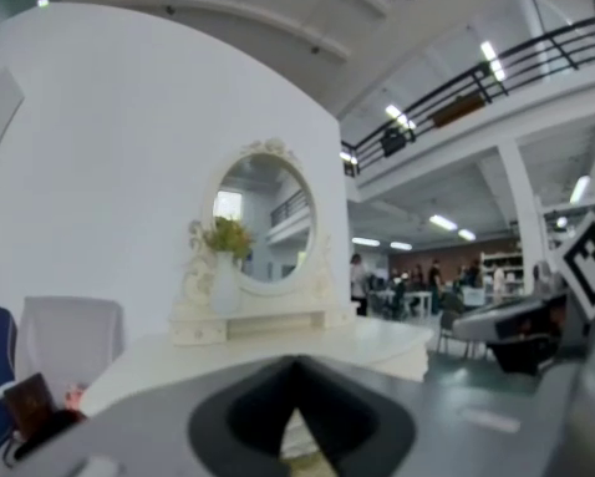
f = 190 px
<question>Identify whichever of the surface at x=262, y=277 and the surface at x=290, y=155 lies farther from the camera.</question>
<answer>surface at x=290, y=155</answer>
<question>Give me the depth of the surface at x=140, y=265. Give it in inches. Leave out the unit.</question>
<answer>20.7</answer>
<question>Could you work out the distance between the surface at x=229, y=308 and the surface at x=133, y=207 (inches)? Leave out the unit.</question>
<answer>19.9</answer>
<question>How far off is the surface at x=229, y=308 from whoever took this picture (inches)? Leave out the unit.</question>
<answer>21.3</answer>
